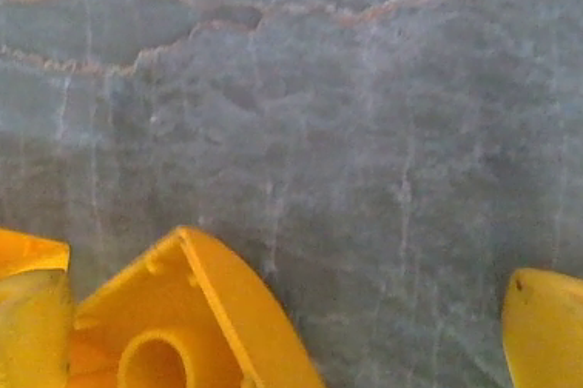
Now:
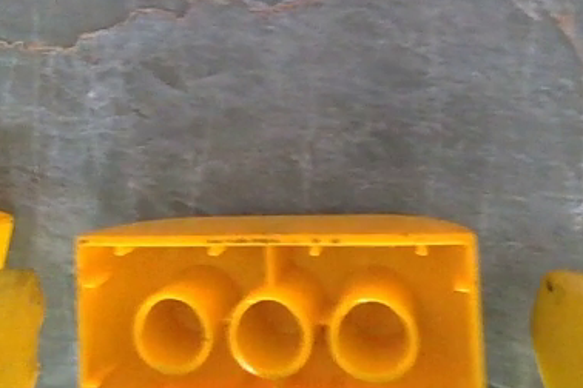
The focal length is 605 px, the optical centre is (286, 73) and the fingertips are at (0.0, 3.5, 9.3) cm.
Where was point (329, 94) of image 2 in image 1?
[430, 114]
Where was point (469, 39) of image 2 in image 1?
out of view
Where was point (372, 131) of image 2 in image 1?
[483, 157]
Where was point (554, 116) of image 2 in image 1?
out of view
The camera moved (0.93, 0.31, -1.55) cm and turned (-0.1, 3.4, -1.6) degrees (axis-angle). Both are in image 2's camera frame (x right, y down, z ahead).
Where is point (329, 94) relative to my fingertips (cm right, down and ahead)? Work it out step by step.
Match in image 1: (430, 114)
Lens distortion: small
With the camera's turn undone = (430, 114) rotated by (0.1, -3.4, 1.6) degrees = (391, 116)
Disparity in x = 391 - 329 = 62 px
Pixels from centre = 391 - 286 = 105 px
Depth = (focal length * move right - pixels from centre * move ahead) / disparity = (605 * 0.93 - 105 * (-1.55)) / 62 = (562.65 - (-162.75)) / 62 = 725.4 / 62 = 11.7 cm
Right of the camera = (x - centre x) * depth / focal length = (329 - 286) * 11.7 / 605 = 0.8 cm
Down from the camera = (y - centre y) * depth / focal length = (94 - 73) * 11.7 / 605 = 0.4 cm
From the fingertips = (right, down, depth) - fingertips = (0.8, 0.4, 11.7) - (0.0, 3.5, 9.3) = (0.8, -3.1, 2.4) cm
Would the fingertips close on that exact spot? no
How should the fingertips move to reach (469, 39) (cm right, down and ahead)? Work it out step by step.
Match in image 1: out of view, so can't triangulate
Depth by eye ~ 11.2 cm
Right of the camera = (x - centre x) * depth / focal length = (469 - 286) * 11.2 / 605 = 3.4 cm
Down from the camera = (y - centre y) * depth / focal length = (39 - 73) * 11.2 / 605 = -0.6 cm
From the fingertips = (right, down, depth) - fingertips = (3.4, -0.6, 11.2) - (0.0, 3.5, 9.3) = (3.4, -4.1, 1.9) cm
Would the fingertips close on that exact spot? no
